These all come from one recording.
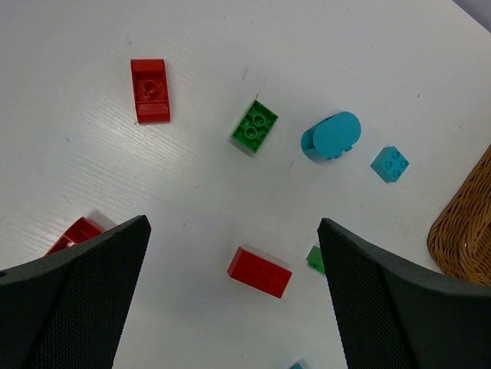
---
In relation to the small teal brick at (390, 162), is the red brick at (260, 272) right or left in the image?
left

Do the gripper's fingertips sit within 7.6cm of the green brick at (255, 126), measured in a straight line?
no

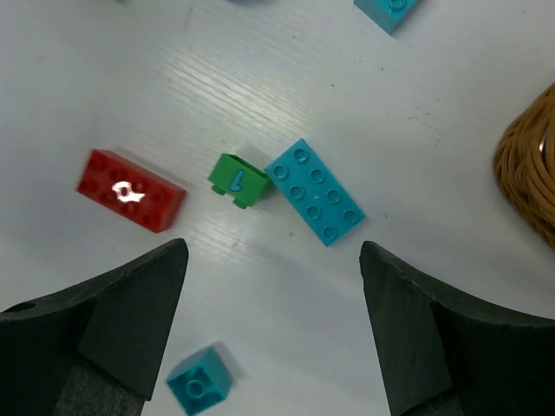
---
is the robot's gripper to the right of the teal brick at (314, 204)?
no

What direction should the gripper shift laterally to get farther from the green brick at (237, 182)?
right

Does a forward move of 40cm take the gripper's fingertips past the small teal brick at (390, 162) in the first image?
yes

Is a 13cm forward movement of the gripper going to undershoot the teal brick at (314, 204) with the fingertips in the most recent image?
no

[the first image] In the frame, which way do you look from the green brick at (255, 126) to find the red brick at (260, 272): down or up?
down

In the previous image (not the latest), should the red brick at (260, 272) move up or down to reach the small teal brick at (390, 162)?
up

